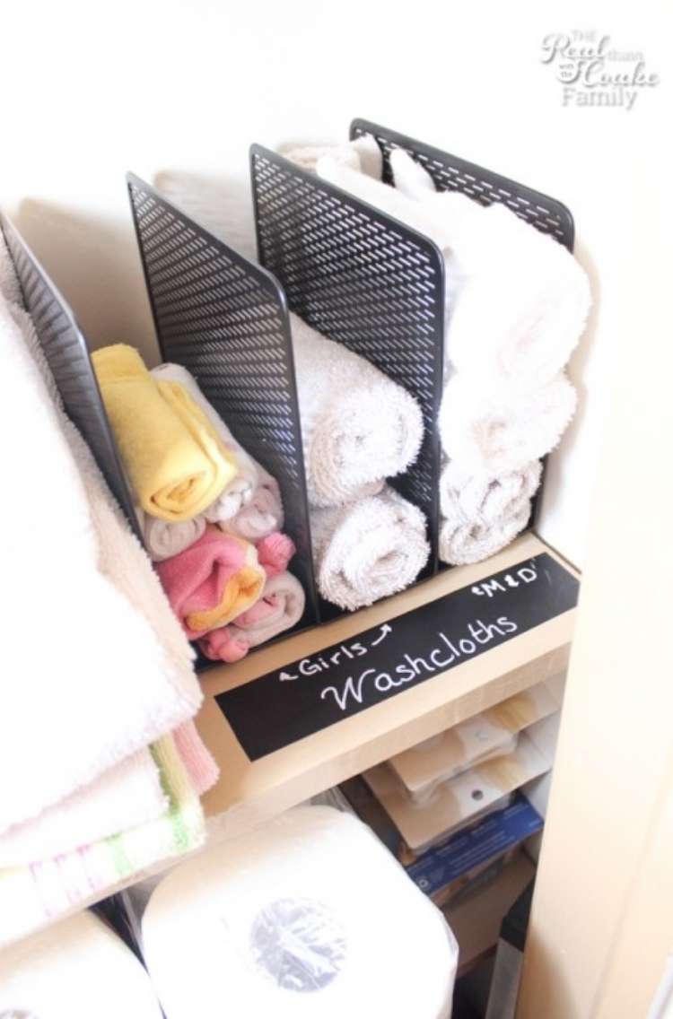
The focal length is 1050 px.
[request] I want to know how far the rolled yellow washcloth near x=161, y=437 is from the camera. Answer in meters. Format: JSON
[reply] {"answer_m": 0.637}
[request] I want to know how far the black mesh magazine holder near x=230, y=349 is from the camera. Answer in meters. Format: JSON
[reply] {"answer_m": 0.683}
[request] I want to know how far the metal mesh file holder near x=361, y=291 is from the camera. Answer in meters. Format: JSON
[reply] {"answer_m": 0.703}
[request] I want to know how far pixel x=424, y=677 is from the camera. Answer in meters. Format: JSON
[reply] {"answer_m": 0.699}
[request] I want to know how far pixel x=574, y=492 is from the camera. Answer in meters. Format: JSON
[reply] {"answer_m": 0.739}
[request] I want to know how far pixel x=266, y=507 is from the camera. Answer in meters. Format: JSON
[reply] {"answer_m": 0.684}
